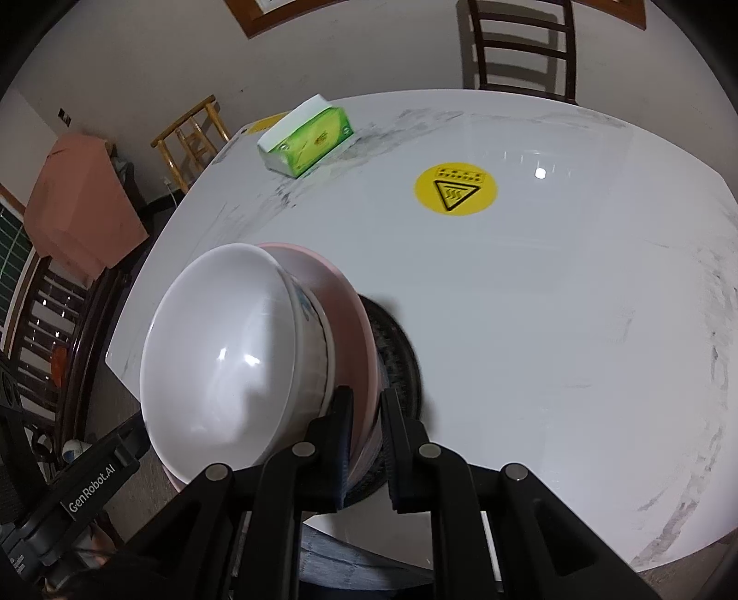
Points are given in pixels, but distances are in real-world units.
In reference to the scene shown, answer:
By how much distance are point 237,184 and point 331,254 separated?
12.24 inches

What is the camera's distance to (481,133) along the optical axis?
325mm

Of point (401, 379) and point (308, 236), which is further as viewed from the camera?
point (308, 236)

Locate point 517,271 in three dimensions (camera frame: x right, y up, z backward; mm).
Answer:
(143, 44, -233)

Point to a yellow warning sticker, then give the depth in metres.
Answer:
(456, 189), 0.292 metres

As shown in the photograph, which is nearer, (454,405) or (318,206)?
(454,405)

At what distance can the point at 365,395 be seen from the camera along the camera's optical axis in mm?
115

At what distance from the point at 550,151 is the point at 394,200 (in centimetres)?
24.4

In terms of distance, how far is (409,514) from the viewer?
0.593ft

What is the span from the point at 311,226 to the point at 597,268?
12.89 inches

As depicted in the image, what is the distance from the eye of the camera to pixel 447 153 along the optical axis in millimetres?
323

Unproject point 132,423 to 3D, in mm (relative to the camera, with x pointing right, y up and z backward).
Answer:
(-118, -53, -101)

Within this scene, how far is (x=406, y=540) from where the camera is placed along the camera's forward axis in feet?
0.56

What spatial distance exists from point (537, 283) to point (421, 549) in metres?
0.25

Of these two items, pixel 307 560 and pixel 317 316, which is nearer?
pixel 317 316

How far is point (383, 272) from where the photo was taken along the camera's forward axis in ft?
0.90

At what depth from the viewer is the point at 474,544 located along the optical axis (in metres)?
0.04

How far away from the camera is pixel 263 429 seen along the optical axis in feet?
0.47
